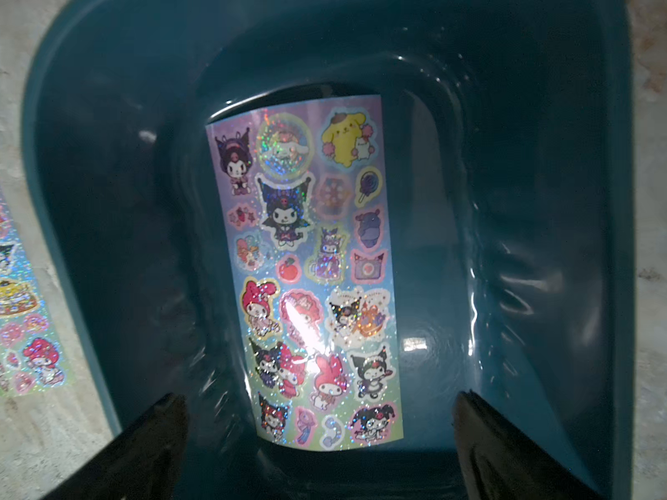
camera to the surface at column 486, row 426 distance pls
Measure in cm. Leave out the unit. 8.4
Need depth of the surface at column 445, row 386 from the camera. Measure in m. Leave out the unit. 0.152
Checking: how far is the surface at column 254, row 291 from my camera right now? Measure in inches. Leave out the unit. 5.8
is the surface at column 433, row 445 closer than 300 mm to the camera Yes
